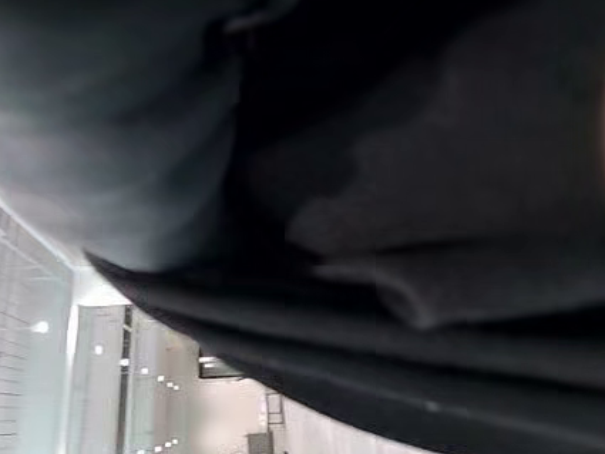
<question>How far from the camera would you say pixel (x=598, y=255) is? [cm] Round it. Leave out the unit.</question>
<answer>8</answer>
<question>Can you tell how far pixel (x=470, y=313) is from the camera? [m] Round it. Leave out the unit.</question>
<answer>0.08</answer>
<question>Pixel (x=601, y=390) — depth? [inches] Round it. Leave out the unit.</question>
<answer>3</answer>
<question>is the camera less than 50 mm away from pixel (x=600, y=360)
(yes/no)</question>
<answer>No.</answer>
